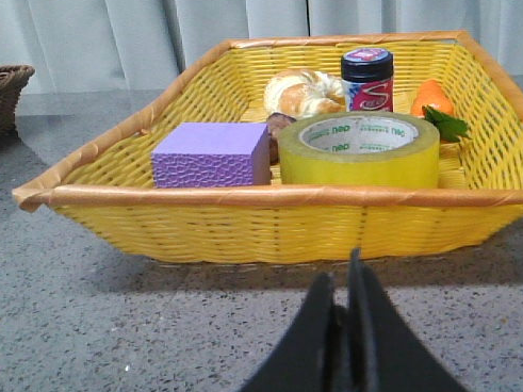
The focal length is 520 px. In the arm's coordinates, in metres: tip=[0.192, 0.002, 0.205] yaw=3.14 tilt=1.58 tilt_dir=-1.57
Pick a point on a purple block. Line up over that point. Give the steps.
Purple block: at (211, 153)
Going straight down, the gripper lands: below the picture
Error right in the picture ~ -0.080 m
Error up in the picture ~ 0.196 m
Picture right, in the arm's axes = (cos(yaw), sin(yaw)) = (cos(3.14), sin(3.14)) = (-1.000, 0.002)
Picture up, in the arm's axes = (-sin(yaw), cos(yaw)) = (-0.002, -1.000)
Move = error right * picture right + error up * picture up = -0.080 * (-1.000, 0.002) + 0.196 * (-0.002, -1.000) = (0.080, -0.196) m
Target = tip + move = (0.192, 0.002) + (0.080, -0.196) = (0.272, -0.194) m
Length of the move = sqrt(0.080**2 + (-0.196)**2) = 0.212 m
Lined up to begin with (within 0.02 m)? 0.212 >= 0.02, so no
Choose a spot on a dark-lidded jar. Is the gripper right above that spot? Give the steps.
Dark-lidded jar: at (369, 81)
Going straight down, the gripper lands: below the picture
Error right in the picture ~ 0.022 m
Error up in the picture ~ 0.357 m
Picture right, in the arm's axes = (cos(yaw), sin(yaw)) = (cos(3.14), sin(3.14)) = (-1.000, 0.002)
Picture up, in the arm's axes = (-sin(yaw), cos(yaw)) = (-0.002, -1.000)
Move = error right * picture right + error up * picture up = 0.022 * (-1.000, 0.002) + 0.357 * (-0.002, -1.000) = (-0.023, -0.357) m
Target = tip + move = (0.192, 0.002) + (-0.023, -0.357) = (0.169, -0.355) m
Length of the move = sqrt((-0.023)**2 + (-0.357)**2) = 0.358 m
Lined up (within 0.02 m)? 0.358 >= 0.02, so no
